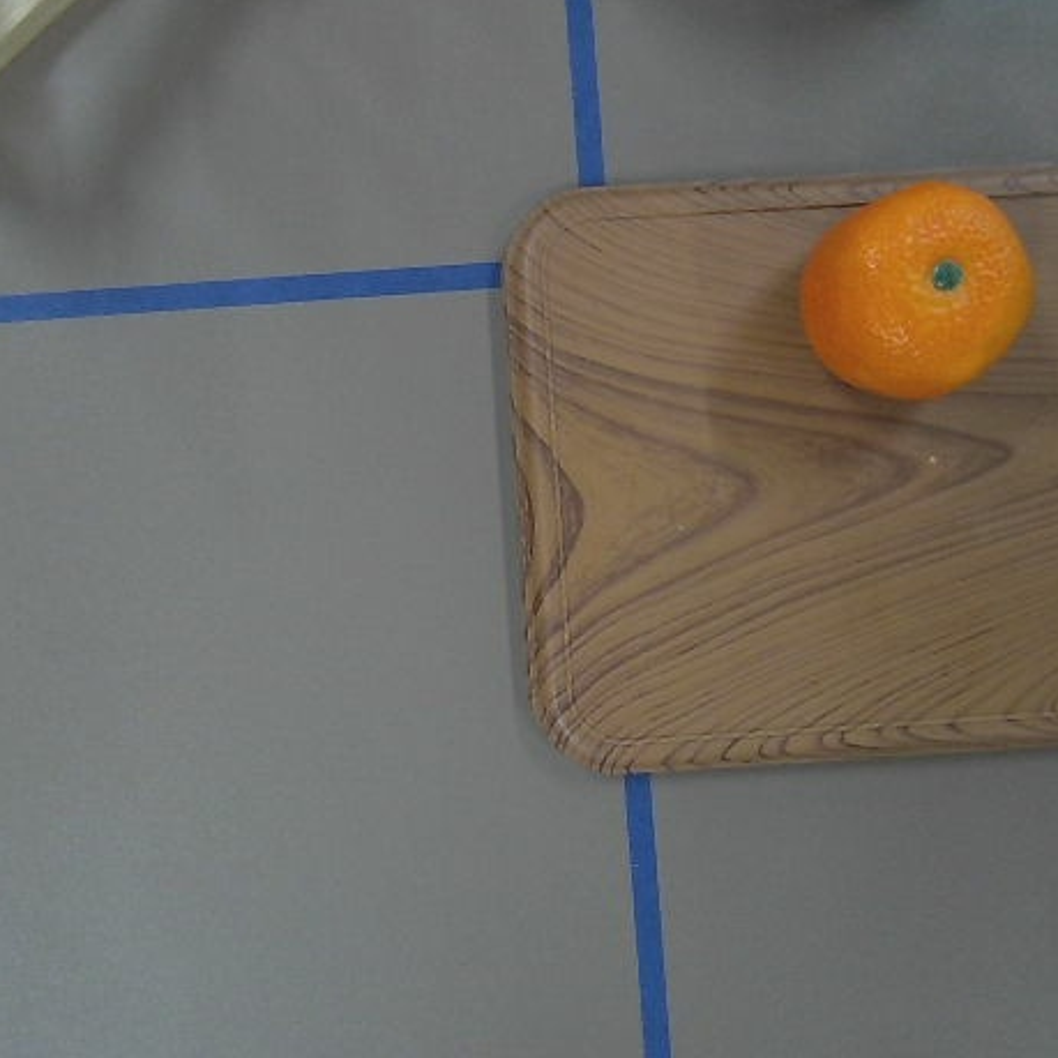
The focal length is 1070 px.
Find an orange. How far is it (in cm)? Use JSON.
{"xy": [918, 286], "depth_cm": 34.3}
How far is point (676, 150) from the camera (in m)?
0.410
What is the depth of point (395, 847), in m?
0.400
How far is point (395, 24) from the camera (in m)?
0.409
